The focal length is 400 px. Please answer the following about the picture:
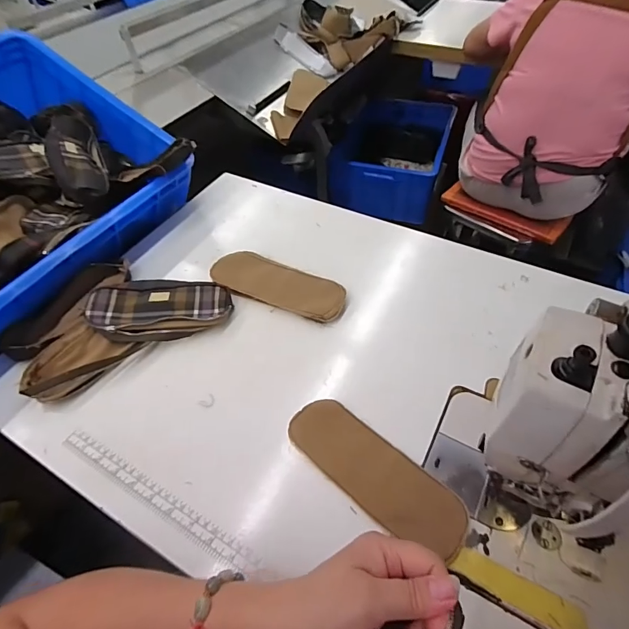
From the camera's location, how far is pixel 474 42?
1.045 meters

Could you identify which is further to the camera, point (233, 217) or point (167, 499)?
point (233, 217)

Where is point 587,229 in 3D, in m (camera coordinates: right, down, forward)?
(0.964, -0.298, 1.394)

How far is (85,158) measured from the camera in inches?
24.50

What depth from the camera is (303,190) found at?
4.540ft

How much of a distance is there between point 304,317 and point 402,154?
1.203 meters

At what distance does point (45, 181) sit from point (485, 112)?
0.949 m

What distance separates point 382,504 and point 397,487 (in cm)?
2.1

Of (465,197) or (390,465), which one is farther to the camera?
(465,197)

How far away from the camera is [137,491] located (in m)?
0.394

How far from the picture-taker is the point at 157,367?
0.476 metres

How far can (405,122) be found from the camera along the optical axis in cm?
145.5

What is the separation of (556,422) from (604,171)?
3.268 feet

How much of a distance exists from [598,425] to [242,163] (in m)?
1.216

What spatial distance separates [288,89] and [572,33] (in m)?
0.660

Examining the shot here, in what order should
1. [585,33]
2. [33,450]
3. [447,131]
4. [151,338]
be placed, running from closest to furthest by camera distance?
[33,450] → [151,338] → [585,33] → [447,131]

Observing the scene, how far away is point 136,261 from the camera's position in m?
0.589

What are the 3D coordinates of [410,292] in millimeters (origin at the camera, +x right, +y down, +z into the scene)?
(130, -30, 537)

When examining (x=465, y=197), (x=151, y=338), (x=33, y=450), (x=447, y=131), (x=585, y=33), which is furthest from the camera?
(x=447, y=131)

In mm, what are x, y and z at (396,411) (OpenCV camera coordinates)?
(92, 109, 443)

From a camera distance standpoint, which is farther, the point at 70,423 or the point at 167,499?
the point at 70,423

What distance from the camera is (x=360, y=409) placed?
17.52 inches

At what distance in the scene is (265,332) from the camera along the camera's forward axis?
20.09 inches
